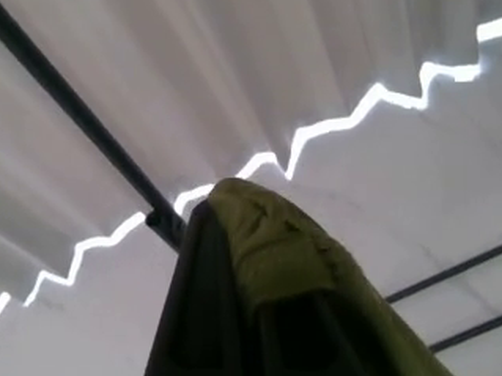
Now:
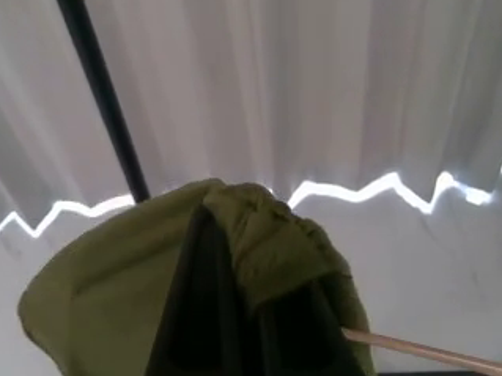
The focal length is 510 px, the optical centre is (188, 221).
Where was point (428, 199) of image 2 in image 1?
[419, 94]
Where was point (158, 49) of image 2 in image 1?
[108, 61]
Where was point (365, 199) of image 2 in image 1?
[360, 119]
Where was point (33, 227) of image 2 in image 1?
[65, 276]
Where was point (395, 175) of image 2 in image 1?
[379, 85]
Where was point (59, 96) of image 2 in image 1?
[37, 145]
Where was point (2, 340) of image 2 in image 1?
out of view
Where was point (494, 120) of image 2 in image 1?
out of view
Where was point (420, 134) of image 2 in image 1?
[384, 35]
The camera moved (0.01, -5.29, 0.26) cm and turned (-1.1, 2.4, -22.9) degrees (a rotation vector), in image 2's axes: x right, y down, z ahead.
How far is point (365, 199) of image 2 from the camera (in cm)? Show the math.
In image 1: (360, 119)
Lens distortion: small
Corrected for the turn = (360, 119) rotated by (1.1, -2.4, 22.9) degrees = (365, 181)
Shift in y = 181 − 199 = -18 px
Pixels from centre = 181 − 221 = -40 px
Depth = (focal length × move down − pixels from centre × move ahead) / shift = (510 × (-5.29) − (-40) × 0.26) / (-18) = (-2697.9 − (-10.4)) / (-18) = -2687.5 / (-18) = 149.3 cm
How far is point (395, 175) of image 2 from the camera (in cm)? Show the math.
In image 1: (379, 85)
Lens distortion: small
Corrected for the turn = (379, 85) rotated by (1.1, -2.4, 22.9) degrees = (395, 157)
Shift in y = 157 − 175 = -18 px
Pixels from centre = 157 − 221 = -64 px
Depth = (focal length × move down − pixels from centre × move ahead) / shift = (510 × (-5.29) − (-64) × 0.26) / (-18) = (-2697.9 − (-16.64)) / (-18) = -2681.26 / (-18) = 149.0 cm
